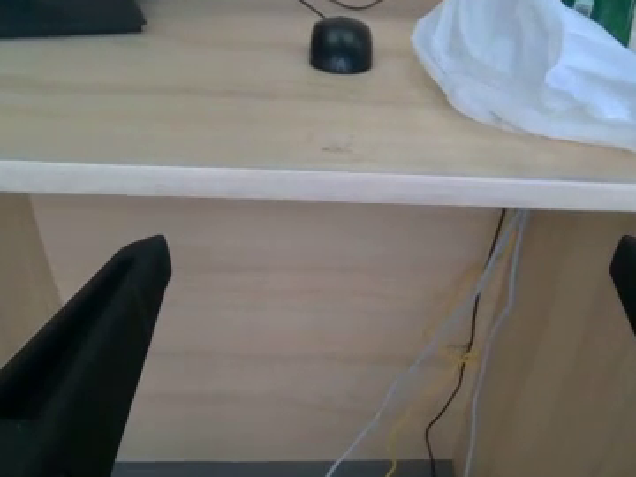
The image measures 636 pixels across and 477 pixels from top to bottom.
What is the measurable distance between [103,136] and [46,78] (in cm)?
10.1

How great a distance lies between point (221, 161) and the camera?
0.33 m

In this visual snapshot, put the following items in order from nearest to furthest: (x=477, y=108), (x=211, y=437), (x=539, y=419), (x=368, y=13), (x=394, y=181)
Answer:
(x=394, y=181) → (x=477, y=108) → (x=368, y=13) → (x=539, y=419) → (x=211, y=437)

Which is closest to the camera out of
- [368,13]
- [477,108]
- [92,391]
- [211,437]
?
[92,391]

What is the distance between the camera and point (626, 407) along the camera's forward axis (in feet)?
1.85

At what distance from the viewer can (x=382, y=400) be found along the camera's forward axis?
106.6 centimetres

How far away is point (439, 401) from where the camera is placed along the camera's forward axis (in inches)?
41.30

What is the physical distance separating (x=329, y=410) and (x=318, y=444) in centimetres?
11.0

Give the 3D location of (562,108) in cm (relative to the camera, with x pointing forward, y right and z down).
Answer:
(32.5, 13.9, -7.4)

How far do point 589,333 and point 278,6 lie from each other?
49.0 cm

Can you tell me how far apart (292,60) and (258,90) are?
0.07 metres

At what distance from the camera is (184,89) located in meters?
0.41

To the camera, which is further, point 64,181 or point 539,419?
point 539,419

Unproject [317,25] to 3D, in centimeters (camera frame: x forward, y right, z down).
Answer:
(45.8, -0.1, -16.5)

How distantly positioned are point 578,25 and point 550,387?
55.8cm

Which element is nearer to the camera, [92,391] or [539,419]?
[92,391]

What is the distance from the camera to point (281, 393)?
3.492 feet

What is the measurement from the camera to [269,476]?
112.2cm

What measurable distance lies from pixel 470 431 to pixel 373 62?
80.7 centimetres

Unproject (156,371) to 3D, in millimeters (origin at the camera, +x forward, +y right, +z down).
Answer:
(1041, -294, 242)

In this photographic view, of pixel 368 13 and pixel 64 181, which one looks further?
pixel 368 13

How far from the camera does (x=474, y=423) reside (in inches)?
40.40

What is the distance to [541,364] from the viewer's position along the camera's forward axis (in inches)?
29.90
